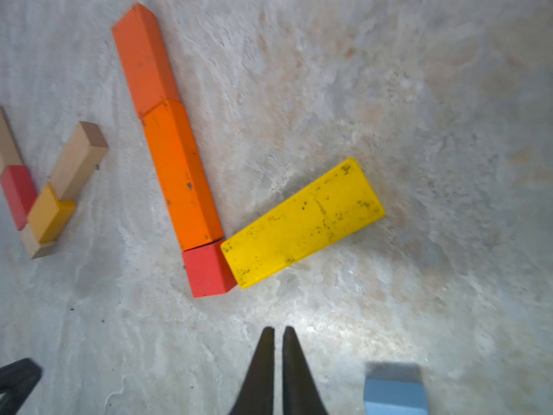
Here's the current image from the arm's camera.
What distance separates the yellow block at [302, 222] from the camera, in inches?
~4.8 inches
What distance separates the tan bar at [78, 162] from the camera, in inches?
~7.7 inches
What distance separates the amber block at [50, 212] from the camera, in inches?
~8.8 inches
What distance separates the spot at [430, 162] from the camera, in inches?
~4.2 inches
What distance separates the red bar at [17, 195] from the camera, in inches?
~9.6 inches
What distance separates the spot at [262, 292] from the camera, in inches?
~6.0 inches
